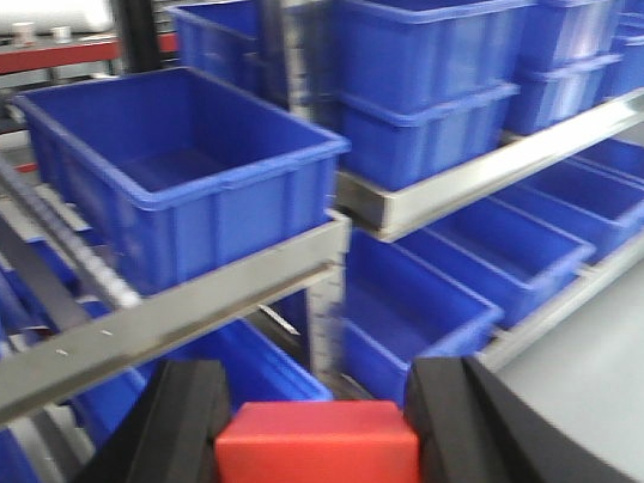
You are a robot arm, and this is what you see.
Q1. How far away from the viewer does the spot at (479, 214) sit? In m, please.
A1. It's roughly 1.892 m from the lens.

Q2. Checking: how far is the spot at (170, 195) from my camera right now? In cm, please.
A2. The spot at (170, 195) sits about 73.7 cm away.

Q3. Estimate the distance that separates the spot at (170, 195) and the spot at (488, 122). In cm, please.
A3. roughly 74.2 cm

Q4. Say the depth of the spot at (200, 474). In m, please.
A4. Close to 0.087 m.

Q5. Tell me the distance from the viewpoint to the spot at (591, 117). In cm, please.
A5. The camera is 152.1 cm from the spot at (591, 117).

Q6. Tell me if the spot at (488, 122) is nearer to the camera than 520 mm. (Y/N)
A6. N

